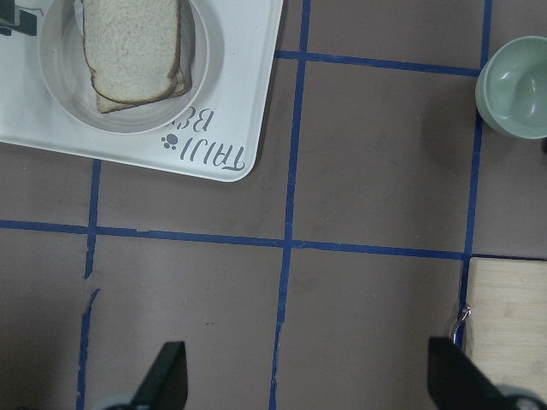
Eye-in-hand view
Input: How much approach distance remains between the fingertips and the bread slice at (132,36)?
Output: Around 31.0cm to go.
Input: Lining up with the bread slice at (132,36) — what's the left/right and up/down move for the gripper?
Output: Just 17.4cm to the left and 21.4cm up.
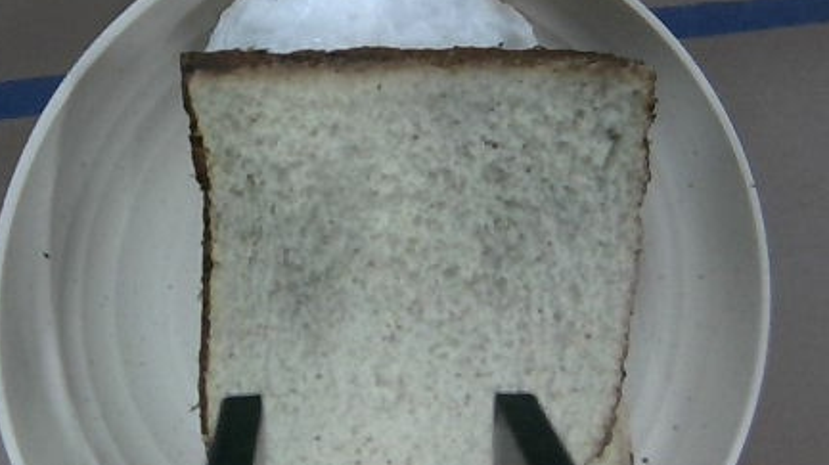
Input: How much approach distance remains between the fingertips and the bread slice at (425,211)?
Output: Around 4.4cm to go.
Input: Lining up with the plate at (98,245) — what's the left/right and up/down move for the gripper?
Output: Just 6.6cm to the left and 2.0cm up.
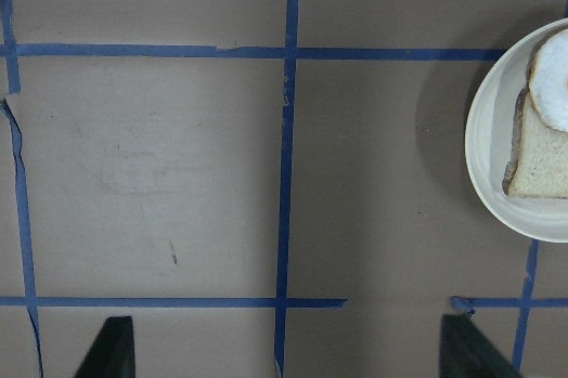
Input: How much approach distance remains between the fingertips and the bread slice?
Output: Around 28.7cm to go.
Input: Lining up with the bread slice — what's the left/right and up/down move for the gripper?
Output: Just 25.3cm to the right and 0.9cm up.
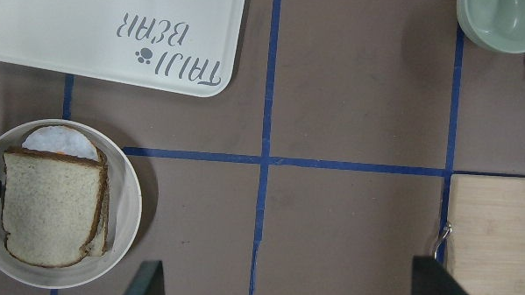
Input: How much approach distance remains between the fingertips and the bread slice at (55,191)?
Output: Around 29.3cm to go.
